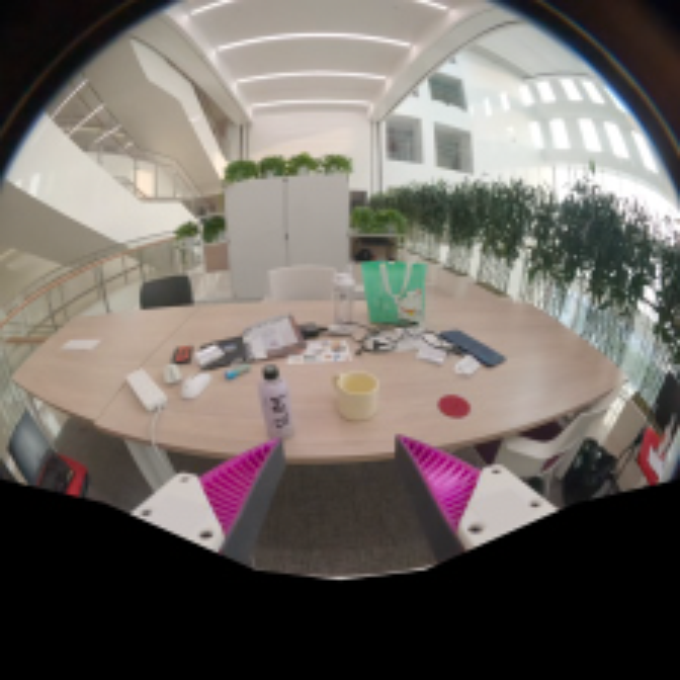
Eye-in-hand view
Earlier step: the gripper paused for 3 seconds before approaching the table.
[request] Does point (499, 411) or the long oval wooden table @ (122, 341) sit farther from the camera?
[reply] long oval wooden table @ (122, 341)
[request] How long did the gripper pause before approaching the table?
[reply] 3 seconds
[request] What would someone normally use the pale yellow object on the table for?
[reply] Drinking hot drinks
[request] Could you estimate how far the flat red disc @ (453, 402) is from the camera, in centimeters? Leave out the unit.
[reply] 65.3
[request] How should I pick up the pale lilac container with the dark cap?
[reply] Grip it gently around the middle of its body and keep it upright in case there is liquid inside.
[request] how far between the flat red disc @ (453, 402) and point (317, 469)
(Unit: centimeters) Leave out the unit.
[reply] 120.5
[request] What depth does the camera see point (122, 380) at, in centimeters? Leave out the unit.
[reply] 66.8
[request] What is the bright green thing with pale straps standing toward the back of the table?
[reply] A tote bag
